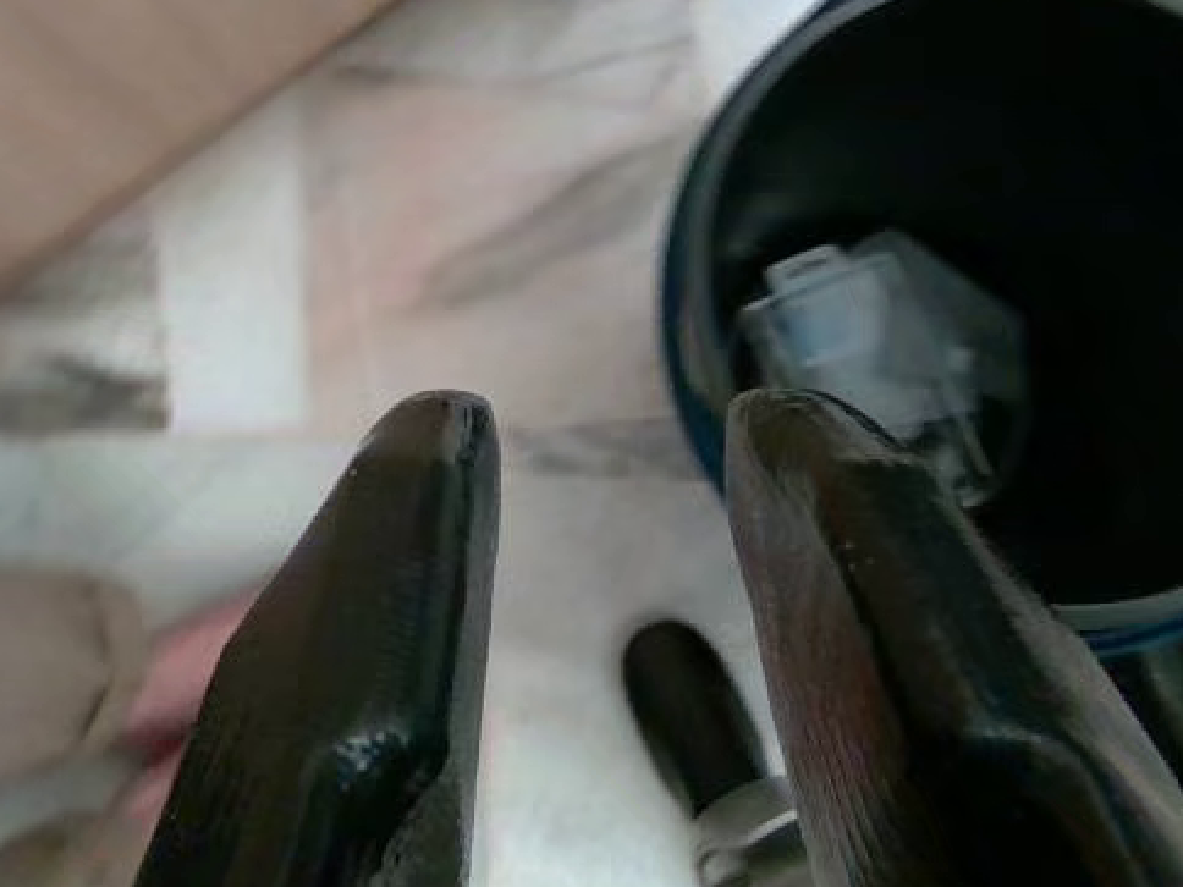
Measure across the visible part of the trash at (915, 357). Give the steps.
Physical size ≈ 19.4 cm
Endpoints: (771, 270), (1026, 424)
Size in the image = √((1026 − 771)² + (424 − 270)²) = 298 px
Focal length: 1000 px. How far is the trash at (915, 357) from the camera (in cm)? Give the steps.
Distance from the camera = focal length × physical size / size in the image = 1000 × 19.4 / 298 = 65.1 cm
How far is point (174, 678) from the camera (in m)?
0.61
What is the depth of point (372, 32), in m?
0.80
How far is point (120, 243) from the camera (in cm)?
77.5
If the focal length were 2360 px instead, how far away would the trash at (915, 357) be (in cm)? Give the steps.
Distance from the camera = focal length × physical size / size in the image = 2360 × 19.4 / 298 = 153.6 cm
